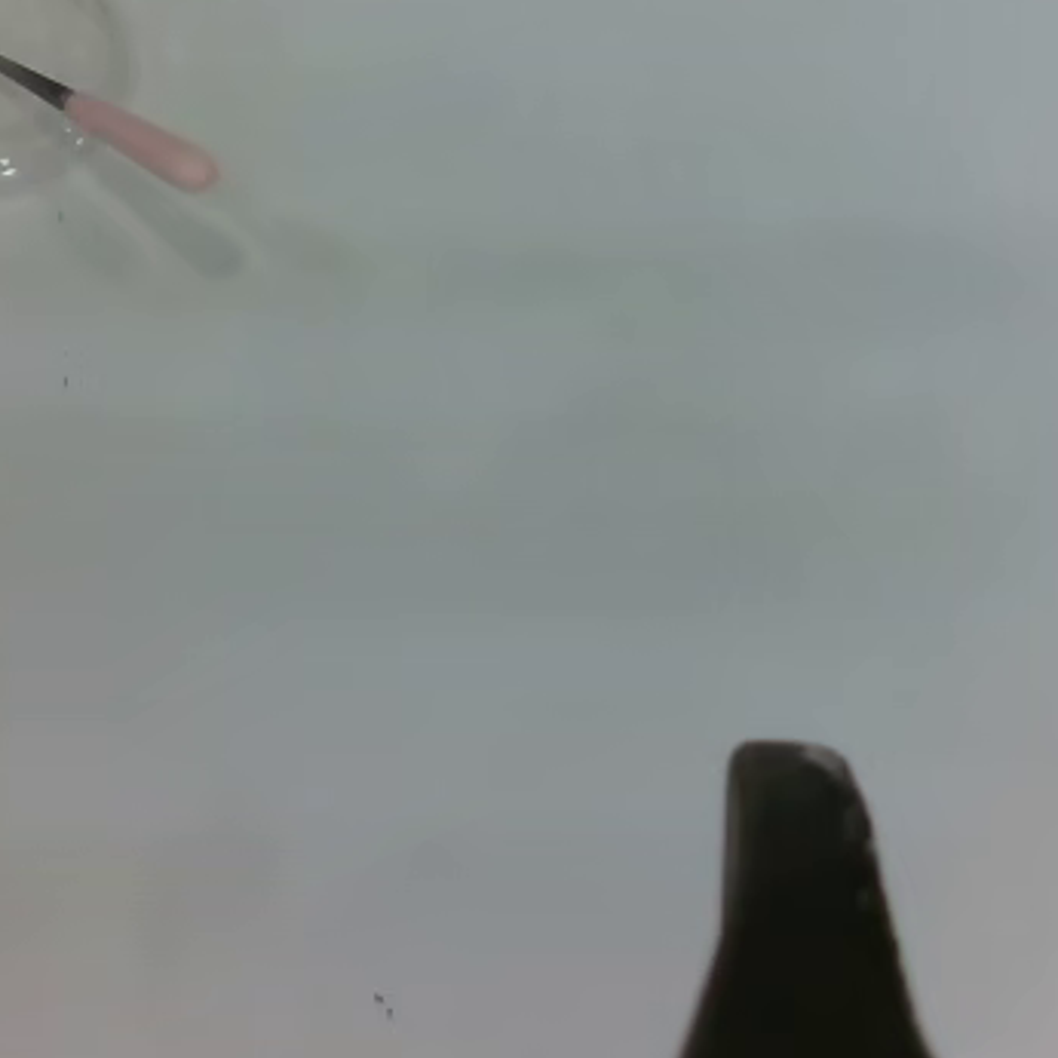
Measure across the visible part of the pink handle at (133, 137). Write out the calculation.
True span ≈ 4.9 cm
Endpoints: (70, 104), (213, 180)
Span in pixels = √((213 - 70)² + (180 - 104)²) = 162 px
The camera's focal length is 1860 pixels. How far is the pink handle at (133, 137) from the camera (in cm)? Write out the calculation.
Distance = focal length · true span / span in pixels = 1860 · 4.9 / 162 = 56.3 cm
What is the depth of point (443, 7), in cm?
57.6
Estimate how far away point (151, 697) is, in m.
0.47
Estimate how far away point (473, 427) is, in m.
0.51
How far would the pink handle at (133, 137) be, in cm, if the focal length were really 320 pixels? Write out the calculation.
Distance = focal length · true span / span in pixels = 320 · 4.9 / 162 = 9.7 cm
